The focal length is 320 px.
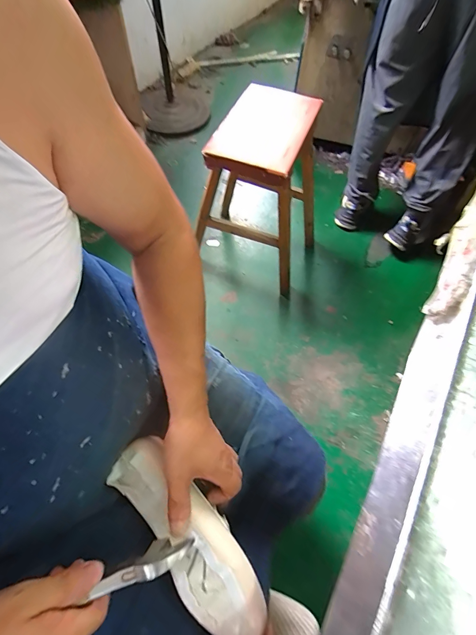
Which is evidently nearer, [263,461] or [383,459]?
[383,459]

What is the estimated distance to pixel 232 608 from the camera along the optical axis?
0.33m

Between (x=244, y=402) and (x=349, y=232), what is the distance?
3.683ft

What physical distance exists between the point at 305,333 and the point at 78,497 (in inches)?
36.02

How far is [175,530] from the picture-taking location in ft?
1.10

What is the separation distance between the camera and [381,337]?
3.741ft

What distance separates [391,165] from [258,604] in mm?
1834

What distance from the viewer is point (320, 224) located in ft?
4.61

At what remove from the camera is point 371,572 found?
26.3 centimetres

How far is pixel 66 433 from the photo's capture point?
0.929 ft

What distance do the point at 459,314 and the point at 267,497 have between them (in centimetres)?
34.5

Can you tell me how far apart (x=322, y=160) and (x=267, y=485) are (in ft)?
5.52

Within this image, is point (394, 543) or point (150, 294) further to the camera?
point (150, 294)

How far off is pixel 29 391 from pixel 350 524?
2.947 feet

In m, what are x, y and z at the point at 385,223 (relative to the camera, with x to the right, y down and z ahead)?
(0.617, -0.394, 1.352)

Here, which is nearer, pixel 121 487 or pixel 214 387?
pixel 121 487

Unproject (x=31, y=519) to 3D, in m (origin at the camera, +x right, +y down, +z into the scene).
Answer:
(-0.183, 0.179, 0.286)

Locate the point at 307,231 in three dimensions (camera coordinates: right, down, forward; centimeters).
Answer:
(28.0, -34.6, 129.5)

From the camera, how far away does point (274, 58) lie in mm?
2243

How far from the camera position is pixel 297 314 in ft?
3.87

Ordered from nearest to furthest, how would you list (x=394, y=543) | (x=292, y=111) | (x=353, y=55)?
(x=394, y=543)
(x=292, y=111)
(x=353, y=55)

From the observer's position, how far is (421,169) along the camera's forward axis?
1154mm

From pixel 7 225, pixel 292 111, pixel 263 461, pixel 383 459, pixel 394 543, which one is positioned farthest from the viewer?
pixel 292 111
